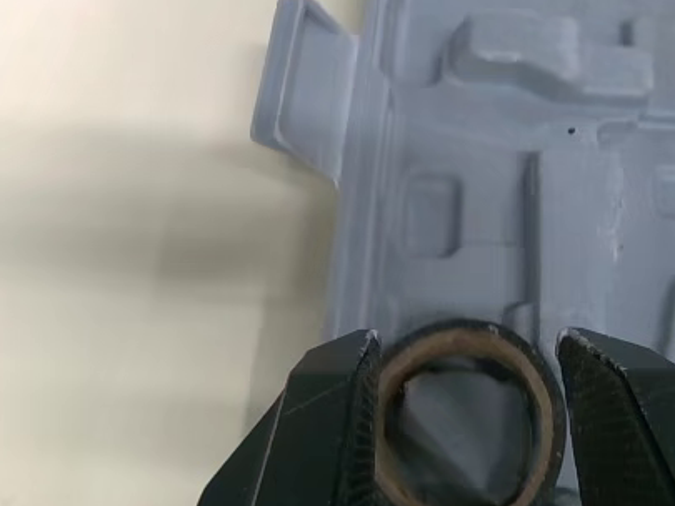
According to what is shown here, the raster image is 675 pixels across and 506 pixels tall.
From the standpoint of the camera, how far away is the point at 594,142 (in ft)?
0.516

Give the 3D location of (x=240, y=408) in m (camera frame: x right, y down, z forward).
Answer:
(-0.020, 0.033, 0.140)

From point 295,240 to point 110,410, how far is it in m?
0.055

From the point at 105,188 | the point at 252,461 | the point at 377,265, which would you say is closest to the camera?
the point at 252,461

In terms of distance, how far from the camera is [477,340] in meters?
0.132

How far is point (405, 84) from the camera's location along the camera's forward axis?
0.170 metres

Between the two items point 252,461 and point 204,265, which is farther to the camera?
point 204,265

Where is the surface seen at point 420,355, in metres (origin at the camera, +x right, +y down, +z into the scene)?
(0.017, 0.021, 0.132)

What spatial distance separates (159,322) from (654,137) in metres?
0.126

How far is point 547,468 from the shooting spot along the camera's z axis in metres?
0.115

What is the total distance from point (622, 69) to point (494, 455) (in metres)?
0.103

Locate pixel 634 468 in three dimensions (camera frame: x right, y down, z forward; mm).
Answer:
(32, 23, 66)

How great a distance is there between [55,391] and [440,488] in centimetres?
8.5

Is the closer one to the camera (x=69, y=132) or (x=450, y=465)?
(x=450, y=465)

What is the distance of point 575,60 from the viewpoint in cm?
16.1

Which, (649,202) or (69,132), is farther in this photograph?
(69,132)

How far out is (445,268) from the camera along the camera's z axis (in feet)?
0.473

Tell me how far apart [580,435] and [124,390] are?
3.86 inches

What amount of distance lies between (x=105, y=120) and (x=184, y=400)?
3.12 inches

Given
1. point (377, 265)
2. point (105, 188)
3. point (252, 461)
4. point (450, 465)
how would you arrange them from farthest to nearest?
point (105, 188)
point (377, 265)
point (450, 465)
point (252, 461)

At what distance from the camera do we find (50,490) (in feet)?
0.449

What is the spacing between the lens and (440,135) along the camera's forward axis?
160mm

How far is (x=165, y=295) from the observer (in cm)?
15.4
